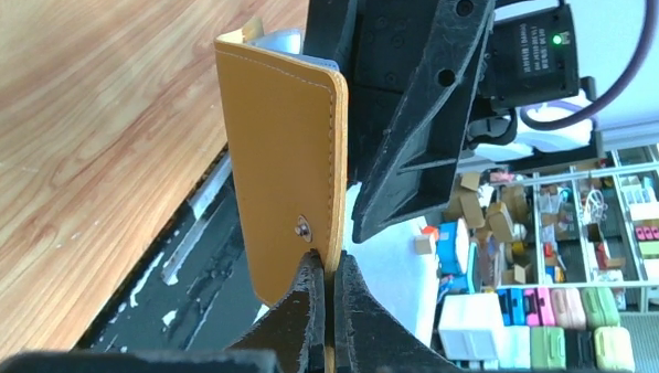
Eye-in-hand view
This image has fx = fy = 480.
**From the camera, how far is the point at (428, 191), in centimetres? Answer in a sentence.**
Measured from the camera, the point at (428, 191) is 23.7 cm away.

**If you stretched a string from the point at (84, 149) straight to the point at (627, 252), how long would it be, in centimetres? Answer in a sentence.**
The real-world distance between the point at (84, 149) and the point at (627, 252) is approximately 469.0 cm.

**depth of the point at (627, 252)
Use centimetres. Answer in a sentence.**
By my estimate, the point at (627, 252) is 405.8 cm from the camera.

**does the camera sit more than 50 cm from the point at (155, 276)**
no

